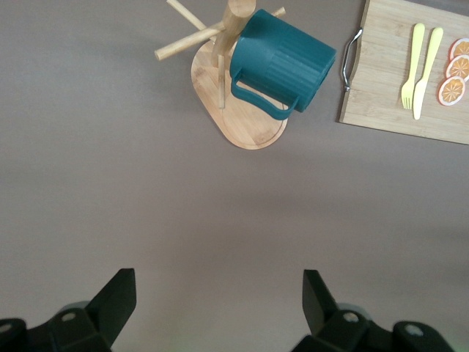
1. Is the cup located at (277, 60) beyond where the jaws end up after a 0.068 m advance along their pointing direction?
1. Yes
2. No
1
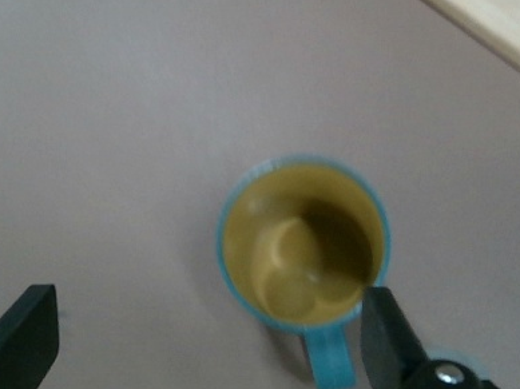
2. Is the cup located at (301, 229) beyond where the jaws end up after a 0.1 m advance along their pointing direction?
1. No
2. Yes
2
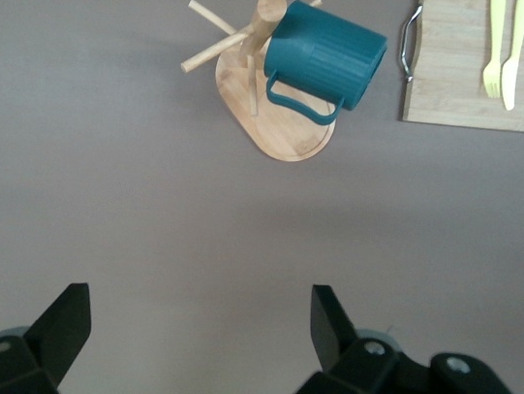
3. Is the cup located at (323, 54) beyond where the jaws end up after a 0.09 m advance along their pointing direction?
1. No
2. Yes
2
